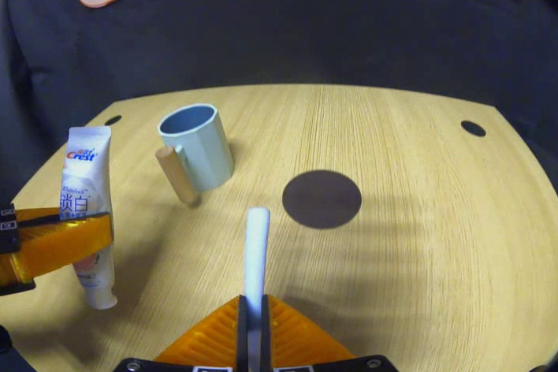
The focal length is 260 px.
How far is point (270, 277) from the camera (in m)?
0.22
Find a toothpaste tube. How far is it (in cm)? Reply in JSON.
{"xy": [84, 199], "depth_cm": 15.9}
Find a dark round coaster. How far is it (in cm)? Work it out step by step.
Pixel: (322, 198)
Edges: (282, 199), (361, 199)
Span in pixels = 361 - 282 = 79 px
Real span: about 8.4 cm
Distance from the camera = focal length * real span / span in pixels = 260 * 8.4 / 79 = 27.6 cm
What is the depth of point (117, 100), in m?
0.66
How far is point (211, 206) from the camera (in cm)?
28.5
